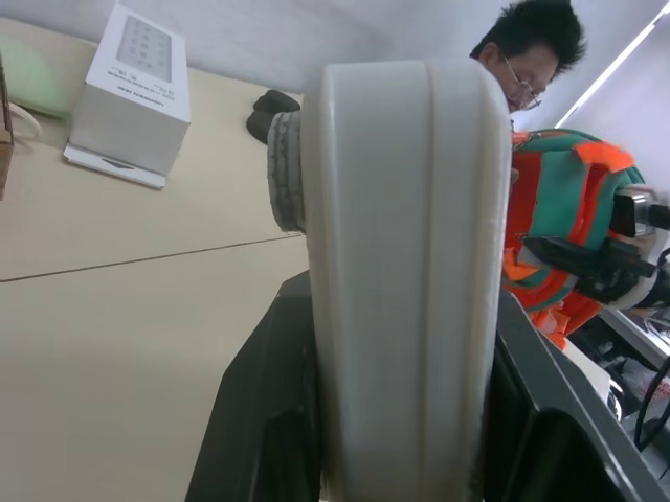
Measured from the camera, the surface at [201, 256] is 13 in away.
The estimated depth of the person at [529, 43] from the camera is 34 in.
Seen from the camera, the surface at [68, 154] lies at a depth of 13 in.
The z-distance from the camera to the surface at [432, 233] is 2 in.
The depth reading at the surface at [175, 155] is 15 in.
